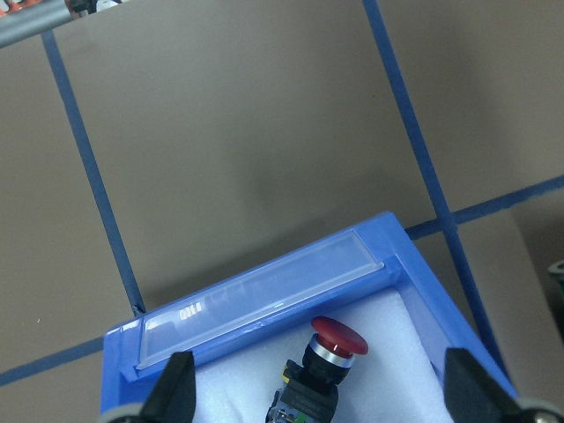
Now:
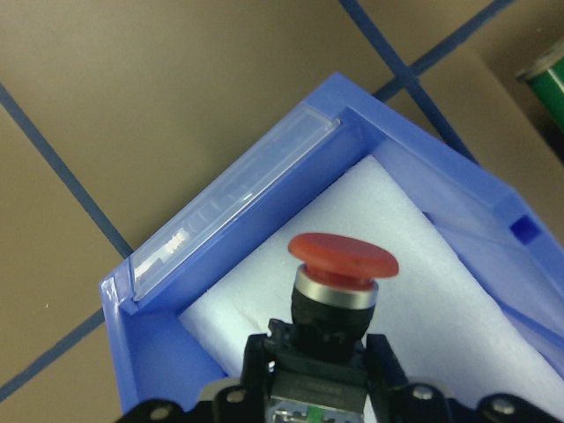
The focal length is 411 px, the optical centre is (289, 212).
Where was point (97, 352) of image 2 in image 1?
[71, 381]
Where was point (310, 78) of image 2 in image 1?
[360, 194]
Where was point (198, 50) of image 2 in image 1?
[266, 135]
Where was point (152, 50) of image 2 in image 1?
[224, 121]
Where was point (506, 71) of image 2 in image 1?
[537, 246]
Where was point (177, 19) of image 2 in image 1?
[256, 102]
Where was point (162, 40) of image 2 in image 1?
[236, 115]
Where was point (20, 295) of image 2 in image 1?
[16, 303]
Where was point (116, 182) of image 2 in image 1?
[148, 228]
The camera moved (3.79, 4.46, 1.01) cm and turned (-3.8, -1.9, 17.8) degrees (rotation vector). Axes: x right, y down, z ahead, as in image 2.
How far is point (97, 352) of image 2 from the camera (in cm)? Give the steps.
Match in image 1: (71, 381)
Lens distortion: small
Corrected for the turn = (71, 381) rotated by (3.8, 1.9, -17.8) degrees = (149, 402)
Shift in x = 149 - 97 = 52 px
Pixels from centre = 149 - 289 = -140 px
Depth = (focal length × move right - pixels from centre × move ahead) / shift = (411 × 3.79 - (-140) × 1.01) / 52 = (1557.69 - (-141.4)) / 52 = 1699.09 / 52 = 32.7 cm
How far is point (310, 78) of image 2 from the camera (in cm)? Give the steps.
Match in image 1: (360, 194)
Lens distortion: small
Corrected for the turn = (360, 194) rotated by (3.8, 1.9, -17.8) degrees = (361, 144)
Shift in y = 144 - 78 = 66 px
Pixels from centre = 144 - 212 = -68 px
Depth = (focal length × move down - pixels from centre × move ahead) / shift = (411 × 4.46 - (-68) × 1.01) / 66 = (1833.06 - (-68.68)) / 66 = 1901.74 / 66 = 28.8 cm
